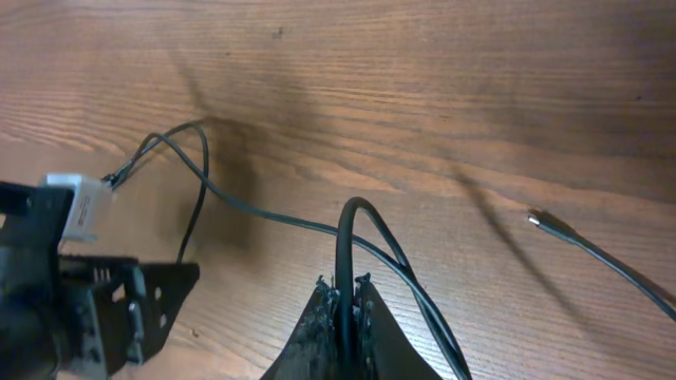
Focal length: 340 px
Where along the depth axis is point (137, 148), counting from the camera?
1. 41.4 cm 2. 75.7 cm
1
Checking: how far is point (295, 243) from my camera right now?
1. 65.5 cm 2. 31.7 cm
2
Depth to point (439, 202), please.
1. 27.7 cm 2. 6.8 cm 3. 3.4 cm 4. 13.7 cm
1
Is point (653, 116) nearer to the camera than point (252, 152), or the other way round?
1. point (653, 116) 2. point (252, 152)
1
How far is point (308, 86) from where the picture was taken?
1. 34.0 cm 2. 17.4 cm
1
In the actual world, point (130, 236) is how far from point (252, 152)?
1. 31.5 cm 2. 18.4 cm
2
